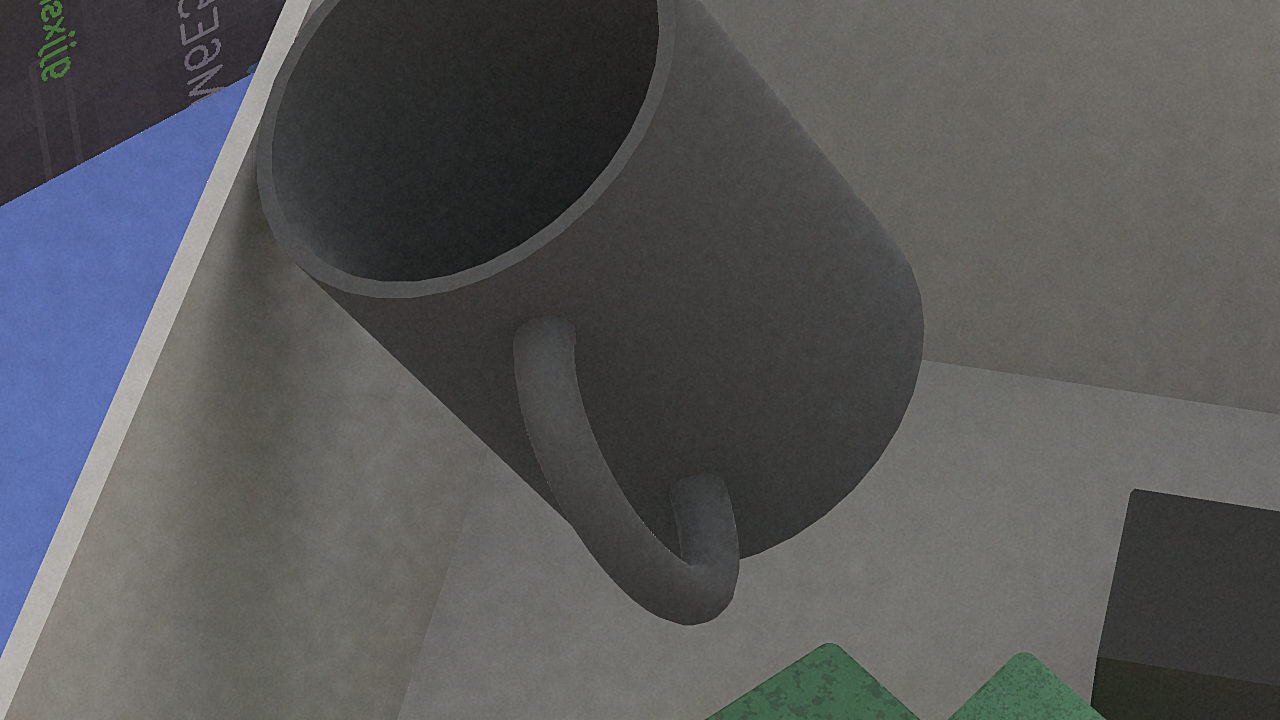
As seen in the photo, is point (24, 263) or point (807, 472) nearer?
point (807, 472)

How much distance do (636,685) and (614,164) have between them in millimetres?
257

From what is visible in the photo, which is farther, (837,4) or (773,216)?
(837,4)

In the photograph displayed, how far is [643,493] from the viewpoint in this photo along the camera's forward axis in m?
0.676

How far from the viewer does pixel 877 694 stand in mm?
809

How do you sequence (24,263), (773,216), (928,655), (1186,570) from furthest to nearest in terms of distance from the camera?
(24,263) > (928,655) > (1186,570) > (773,216)

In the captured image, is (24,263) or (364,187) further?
(24,263)

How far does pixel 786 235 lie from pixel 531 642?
0.229m

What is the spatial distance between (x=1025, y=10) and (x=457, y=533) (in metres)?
0.174

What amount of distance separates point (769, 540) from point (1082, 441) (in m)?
0.227

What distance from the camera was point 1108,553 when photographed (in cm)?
88.1

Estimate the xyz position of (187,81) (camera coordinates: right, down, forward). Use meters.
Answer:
(-0.133, -0.082, 1.157)

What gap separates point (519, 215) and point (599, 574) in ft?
0.580

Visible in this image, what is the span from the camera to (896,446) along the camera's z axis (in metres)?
0.904

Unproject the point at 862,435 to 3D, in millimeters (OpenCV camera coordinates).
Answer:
(39, 13, 686)

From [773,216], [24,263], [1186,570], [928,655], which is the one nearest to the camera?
[773,216]

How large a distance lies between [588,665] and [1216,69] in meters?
0.188

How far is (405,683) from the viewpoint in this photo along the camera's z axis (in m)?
0.852

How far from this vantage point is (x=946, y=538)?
2.900 ft

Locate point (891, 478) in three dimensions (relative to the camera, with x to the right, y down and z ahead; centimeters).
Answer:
(5.8, 2.7, 89.7)

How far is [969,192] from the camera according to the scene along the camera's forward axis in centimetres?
88.2

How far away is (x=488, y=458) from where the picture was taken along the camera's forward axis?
2.959 feet

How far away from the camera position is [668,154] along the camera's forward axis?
625mm
